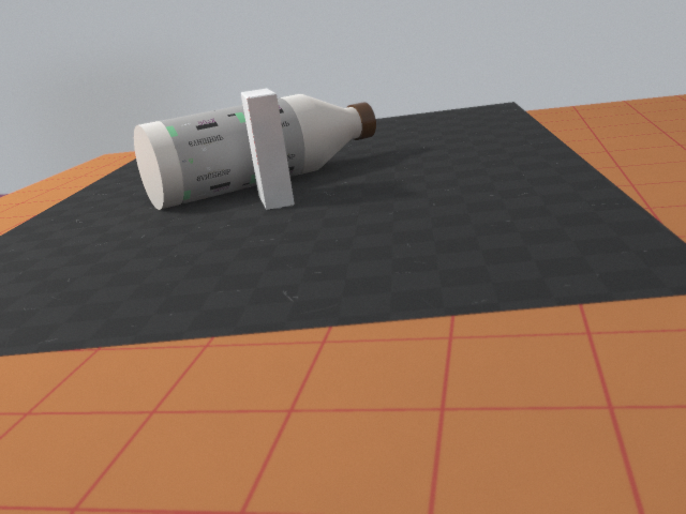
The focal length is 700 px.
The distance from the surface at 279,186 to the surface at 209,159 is 6.4 cm.
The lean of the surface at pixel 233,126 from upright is 40°.
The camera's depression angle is 19°.
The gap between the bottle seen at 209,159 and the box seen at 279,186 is 0.8 cm.
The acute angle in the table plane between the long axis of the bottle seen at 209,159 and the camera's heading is 62°.
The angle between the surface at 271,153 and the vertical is 0°.
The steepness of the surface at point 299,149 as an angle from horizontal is 79°.
